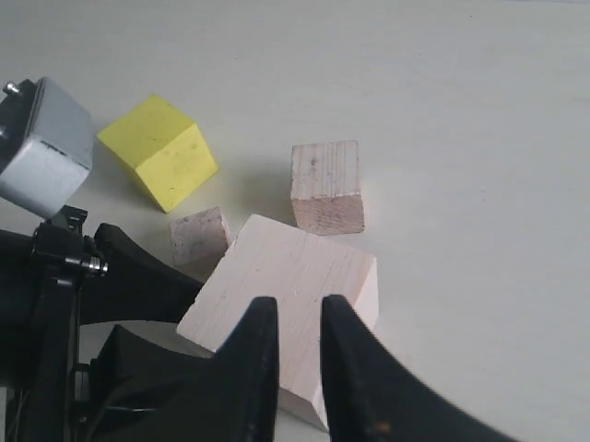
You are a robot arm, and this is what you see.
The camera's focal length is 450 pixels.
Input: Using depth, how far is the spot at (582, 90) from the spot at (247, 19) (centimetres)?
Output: Somewhere around 35.6 centimeters.
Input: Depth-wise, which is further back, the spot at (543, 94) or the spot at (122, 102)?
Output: The farther one is the spot at (122, 102).
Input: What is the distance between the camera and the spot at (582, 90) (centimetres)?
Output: 38.2 centimeters or so.
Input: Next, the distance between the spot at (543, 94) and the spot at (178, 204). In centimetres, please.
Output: That's roughly 32.5 centimeters.
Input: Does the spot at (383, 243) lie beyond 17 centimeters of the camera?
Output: yep
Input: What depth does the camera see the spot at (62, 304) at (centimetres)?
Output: I'd estimate 19.5 centimeters.
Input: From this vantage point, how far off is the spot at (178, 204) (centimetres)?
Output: That's 39.5 centimeters.
